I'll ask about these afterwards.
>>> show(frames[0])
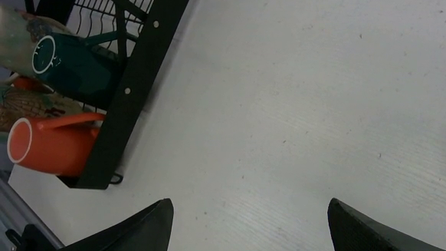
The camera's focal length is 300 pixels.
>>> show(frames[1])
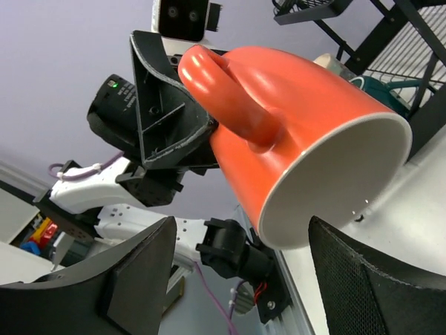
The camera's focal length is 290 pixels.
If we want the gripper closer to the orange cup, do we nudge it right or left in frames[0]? Left
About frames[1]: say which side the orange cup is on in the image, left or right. Right
